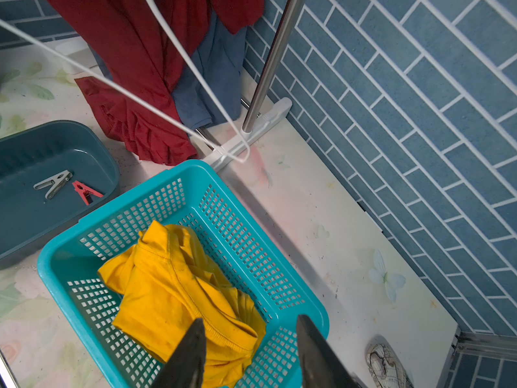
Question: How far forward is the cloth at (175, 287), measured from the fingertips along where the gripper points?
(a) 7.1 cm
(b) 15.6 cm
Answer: (b) 15.6 cm

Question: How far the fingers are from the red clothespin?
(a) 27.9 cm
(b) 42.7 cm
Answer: (b) 42.7 cm

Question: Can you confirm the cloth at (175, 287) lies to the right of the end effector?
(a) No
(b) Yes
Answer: (a) No

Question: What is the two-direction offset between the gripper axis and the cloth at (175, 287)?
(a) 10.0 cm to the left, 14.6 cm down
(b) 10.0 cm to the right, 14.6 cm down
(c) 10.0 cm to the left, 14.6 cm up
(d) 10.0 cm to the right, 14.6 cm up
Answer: (a) 10.0 cm to the left, 14.6 cm down

